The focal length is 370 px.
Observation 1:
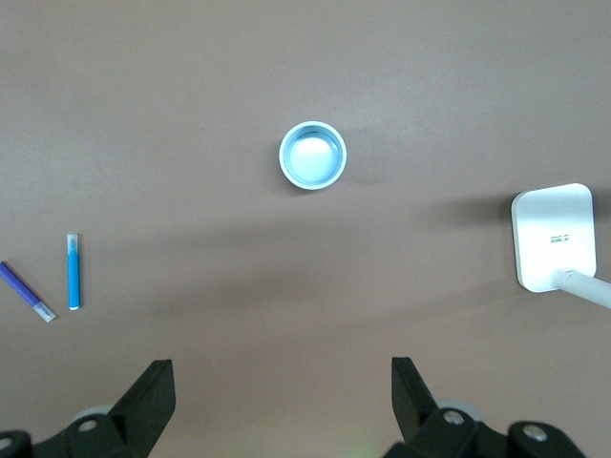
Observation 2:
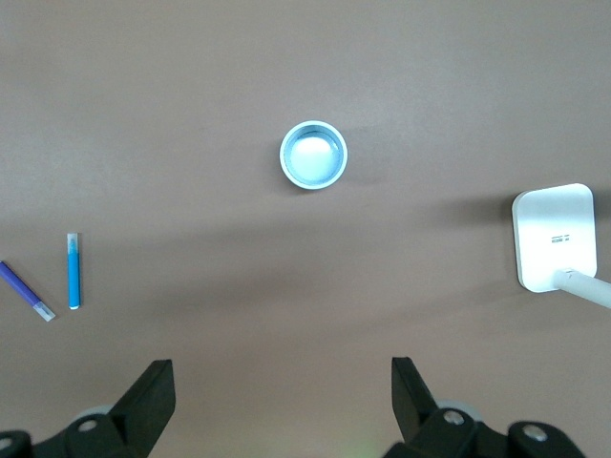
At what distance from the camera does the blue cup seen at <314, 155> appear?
about 57.0 centimeters

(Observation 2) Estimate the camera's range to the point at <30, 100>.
about 57.9 centimeters

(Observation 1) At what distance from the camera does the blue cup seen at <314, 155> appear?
about 57.1 centimeters

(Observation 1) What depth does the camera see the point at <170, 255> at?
about 61.7 centimeters

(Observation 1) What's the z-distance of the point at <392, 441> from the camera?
about 66.5 centimeters

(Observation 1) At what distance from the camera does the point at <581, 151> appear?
about 57.4 centimeters

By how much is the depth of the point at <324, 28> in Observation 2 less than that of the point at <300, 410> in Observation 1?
10.7 centimeters

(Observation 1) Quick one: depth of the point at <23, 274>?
about 62.8 centimeters

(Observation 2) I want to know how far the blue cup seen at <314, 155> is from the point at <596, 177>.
about 44.9 centimeters

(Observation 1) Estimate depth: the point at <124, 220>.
about 60.9 centimeters

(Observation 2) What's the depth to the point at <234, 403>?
about 66.0 centimeters

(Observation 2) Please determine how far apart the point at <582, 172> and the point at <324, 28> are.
about 46.2 centimeters

